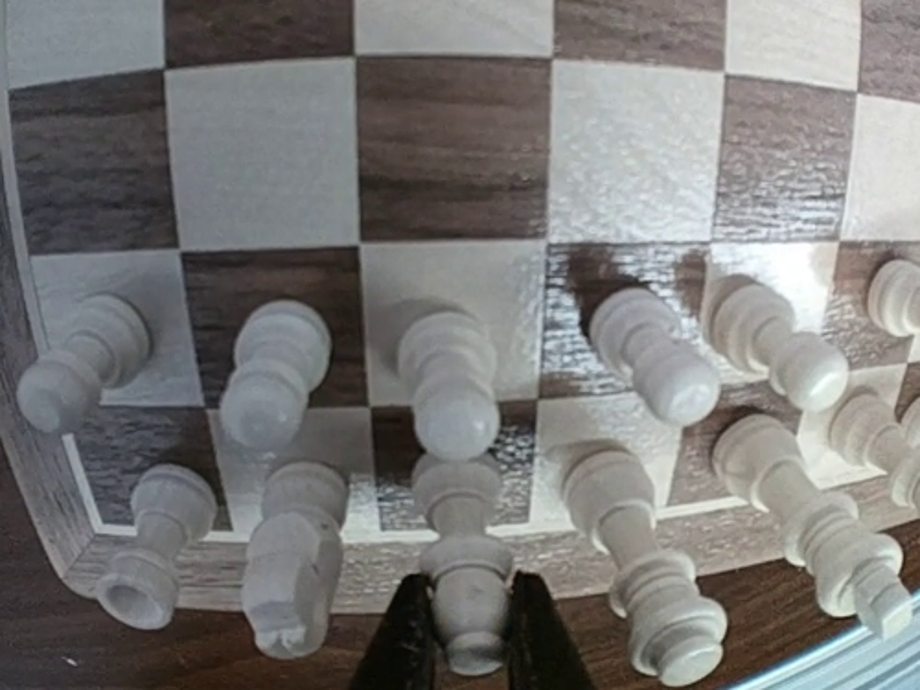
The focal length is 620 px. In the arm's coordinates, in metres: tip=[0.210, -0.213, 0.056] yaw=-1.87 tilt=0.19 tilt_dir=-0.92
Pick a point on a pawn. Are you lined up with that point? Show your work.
Pawn: pixel (103, 354)
Spot straight below the gripper: (472, 602)
Gap right in the image: about -0.059 m
Gap up in the image: about 0.041 m
Image right, in the arm's axes = (cos(yaw), sin(yaw)) = (cos(-1.87), sin(-1.87)) = (-0.295, -0.956)
Image up, in the arm's axes = (-sin(yaw), cos(yaw)) = (0.956, -0.295)
Move = gap right * image right + gap up * image up = -0.059 * (-0.295, -0.956) + 0.041 * (0.956, -0.295) = (0.057, 0.044) m
New position = tip + move = (0.210, -0.213) + (0.057, 0.044) = (0.267, -0.169) m
Distance to move = sqrt(0.057^2 + 0.044^2) = 0.072 m
Lined up (within 0.02 m)? 0.072 >= 0.02, so no
